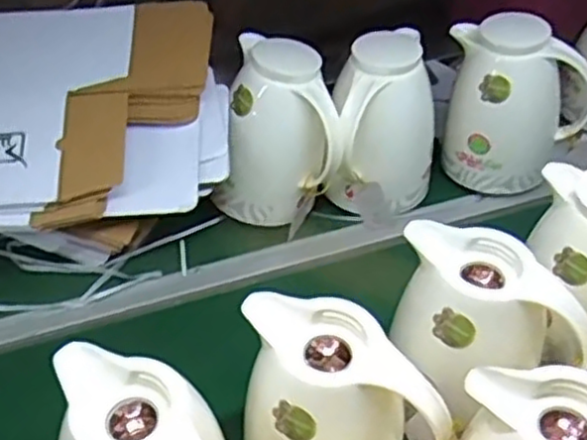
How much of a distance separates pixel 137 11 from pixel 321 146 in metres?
0.287

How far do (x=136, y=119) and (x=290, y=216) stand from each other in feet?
0.776

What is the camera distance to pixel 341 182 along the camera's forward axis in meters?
0.943

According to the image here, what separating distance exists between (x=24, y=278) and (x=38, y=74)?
254mm

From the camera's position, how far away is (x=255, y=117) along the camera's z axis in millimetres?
883

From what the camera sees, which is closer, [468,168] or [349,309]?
[349,309]

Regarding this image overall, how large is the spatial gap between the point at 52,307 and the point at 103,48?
318mm

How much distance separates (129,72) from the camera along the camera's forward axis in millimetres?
851

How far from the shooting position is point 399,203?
988mm

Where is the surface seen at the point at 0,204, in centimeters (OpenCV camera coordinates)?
(-32.3, -1.7, 79.1)

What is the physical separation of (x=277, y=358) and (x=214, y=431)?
8.0 centimetres

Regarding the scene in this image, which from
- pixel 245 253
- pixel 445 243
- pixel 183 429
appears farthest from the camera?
pixel 245 253

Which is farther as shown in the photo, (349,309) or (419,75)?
(419,75)

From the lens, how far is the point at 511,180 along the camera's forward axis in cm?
102.8

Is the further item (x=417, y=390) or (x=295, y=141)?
(x=295, y=141)

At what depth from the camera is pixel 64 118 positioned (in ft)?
2.674

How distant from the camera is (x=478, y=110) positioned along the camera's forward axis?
0.978 m

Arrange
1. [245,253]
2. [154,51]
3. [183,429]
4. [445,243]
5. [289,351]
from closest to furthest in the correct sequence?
1. [183,429]
2. [289,351]
3. [445,243]
4. [154,51]
5. [245,253]

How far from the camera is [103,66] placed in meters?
0.855

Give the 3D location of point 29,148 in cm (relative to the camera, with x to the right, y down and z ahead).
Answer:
(-29.4, -8.0, 79.9)

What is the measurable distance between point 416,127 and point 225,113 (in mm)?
256

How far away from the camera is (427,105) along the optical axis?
955mm

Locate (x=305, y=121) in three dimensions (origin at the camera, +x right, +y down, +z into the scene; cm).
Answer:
(1.5, -11.8, 87.2)
